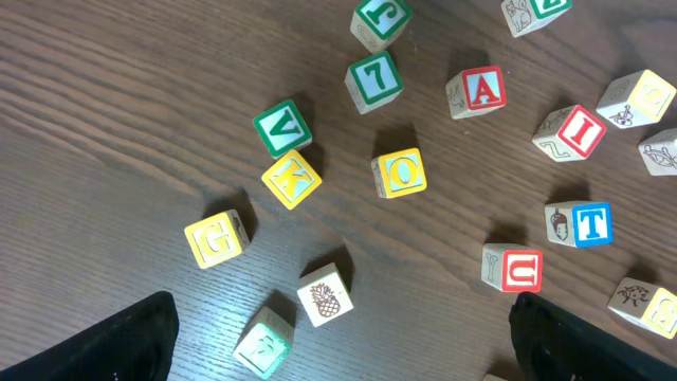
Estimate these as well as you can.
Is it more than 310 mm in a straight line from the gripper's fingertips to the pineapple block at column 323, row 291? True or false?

false

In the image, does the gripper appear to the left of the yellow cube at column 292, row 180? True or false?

false

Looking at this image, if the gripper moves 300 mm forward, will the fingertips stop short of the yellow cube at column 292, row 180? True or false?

false

